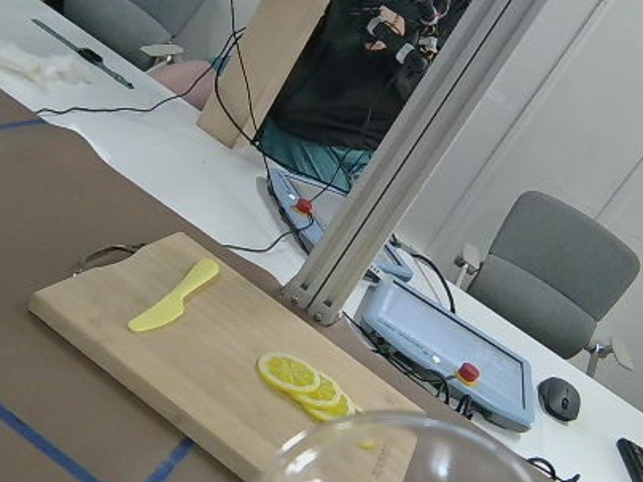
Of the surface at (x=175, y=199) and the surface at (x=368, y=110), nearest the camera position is the surface at (x=175, y=199).
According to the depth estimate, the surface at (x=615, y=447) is 124.9 cm from the camera.
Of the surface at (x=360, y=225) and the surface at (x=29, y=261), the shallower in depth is the surface at (x=29, y=261).
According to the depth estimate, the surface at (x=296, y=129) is 175.0 cm from the camera.
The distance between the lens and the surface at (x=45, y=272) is 64.9 cm.
